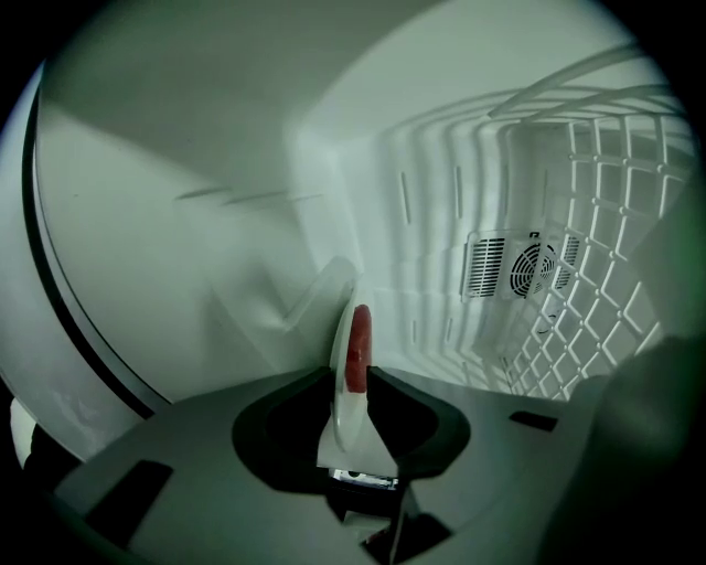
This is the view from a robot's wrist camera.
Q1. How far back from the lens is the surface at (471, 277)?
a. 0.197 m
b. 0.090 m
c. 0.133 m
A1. a.

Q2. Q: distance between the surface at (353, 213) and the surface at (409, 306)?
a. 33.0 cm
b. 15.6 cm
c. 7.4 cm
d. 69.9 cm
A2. b.

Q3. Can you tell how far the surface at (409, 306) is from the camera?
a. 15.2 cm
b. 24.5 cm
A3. b.

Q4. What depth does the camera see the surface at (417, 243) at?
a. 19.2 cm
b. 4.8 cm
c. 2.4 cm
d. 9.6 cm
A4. a.

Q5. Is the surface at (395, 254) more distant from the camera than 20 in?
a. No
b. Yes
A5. a.

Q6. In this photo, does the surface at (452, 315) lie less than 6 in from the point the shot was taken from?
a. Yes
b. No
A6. b.

